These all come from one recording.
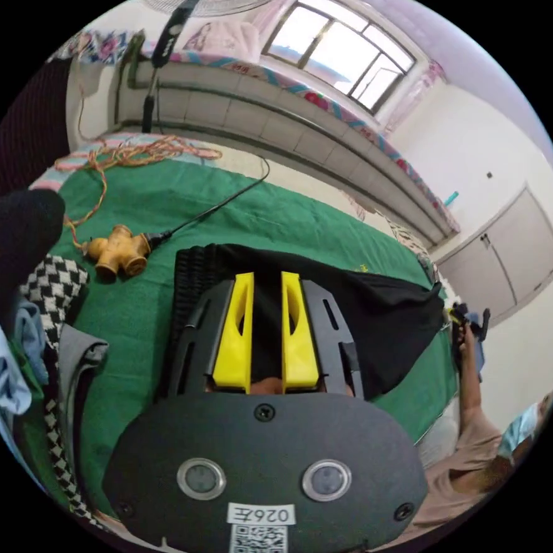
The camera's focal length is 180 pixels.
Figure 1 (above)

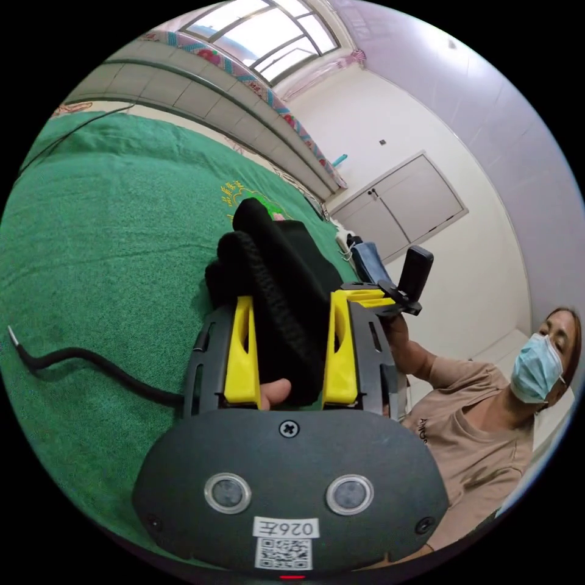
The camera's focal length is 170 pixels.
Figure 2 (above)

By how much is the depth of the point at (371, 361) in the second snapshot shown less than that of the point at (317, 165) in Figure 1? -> 894 millimetres.
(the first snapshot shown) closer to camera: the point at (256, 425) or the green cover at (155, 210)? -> The point at (256, 425).
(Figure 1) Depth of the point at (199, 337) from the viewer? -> 74 millimetres.
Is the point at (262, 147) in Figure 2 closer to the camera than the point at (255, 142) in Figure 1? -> No.
